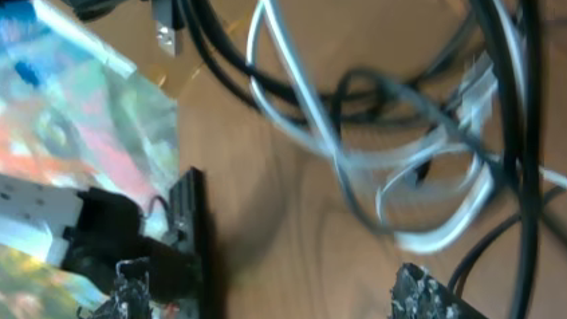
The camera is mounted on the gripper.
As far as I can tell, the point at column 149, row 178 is 110.7 cm from the camera.
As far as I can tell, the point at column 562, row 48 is 34.0 cm from the camera.
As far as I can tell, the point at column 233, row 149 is 63.9 cm from the camera.
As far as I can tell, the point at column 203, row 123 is 77.6 cm from the camera.
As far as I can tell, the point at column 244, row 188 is 56.3 cm from the camera.
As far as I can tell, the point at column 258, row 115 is 64.2 cm from the camera.
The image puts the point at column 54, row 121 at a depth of 97.5 cm.
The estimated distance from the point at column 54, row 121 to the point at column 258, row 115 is 59.5 cm.
